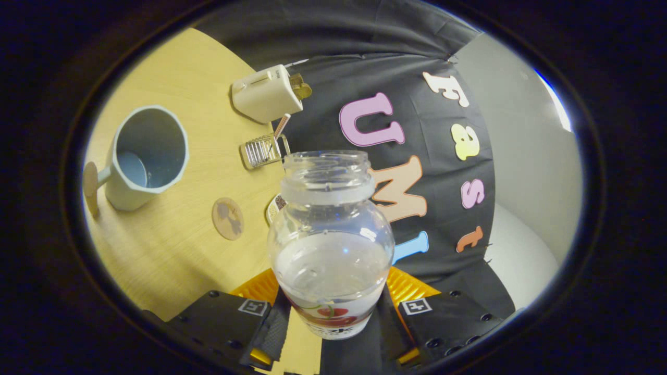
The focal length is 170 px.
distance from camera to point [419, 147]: 79.6 centimeters
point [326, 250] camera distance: 7.5 centimeters
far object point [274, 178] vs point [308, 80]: point [308, 80]
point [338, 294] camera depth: 6.9 centimeters
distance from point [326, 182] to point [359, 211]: 2.3 centimeters
